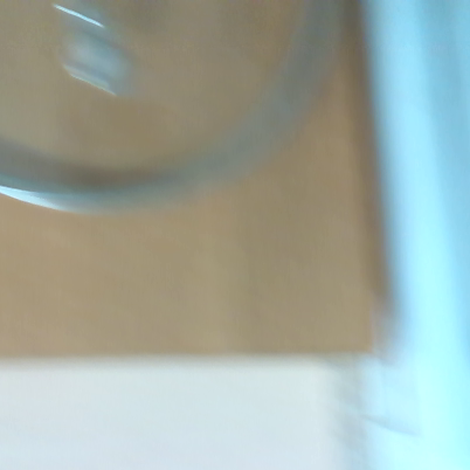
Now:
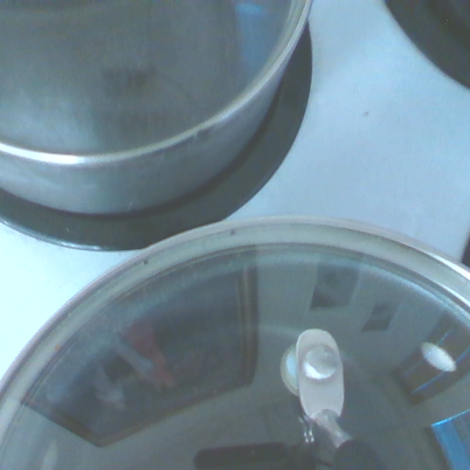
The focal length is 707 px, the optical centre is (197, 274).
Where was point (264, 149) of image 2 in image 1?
out of view
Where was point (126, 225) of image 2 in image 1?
out of view
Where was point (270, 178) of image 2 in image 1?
out of view
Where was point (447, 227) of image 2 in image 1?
out of view
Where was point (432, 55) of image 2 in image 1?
out of view
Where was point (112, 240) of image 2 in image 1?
out of view
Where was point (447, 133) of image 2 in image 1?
out of view
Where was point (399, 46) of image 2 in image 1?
out of view
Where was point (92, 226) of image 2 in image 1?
out of view
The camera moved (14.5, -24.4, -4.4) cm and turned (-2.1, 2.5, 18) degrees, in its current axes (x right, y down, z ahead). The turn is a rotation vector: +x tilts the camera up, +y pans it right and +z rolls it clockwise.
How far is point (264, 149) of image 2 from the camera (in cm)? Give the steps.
In image 1: out of view, so can't triangulate
Depth by eye ≈ 31.8 cm
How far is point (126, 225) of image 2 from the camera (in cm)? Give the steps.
In image 1: out of view, so can't triangulate
Depth by eye ≈ 31.0 cm
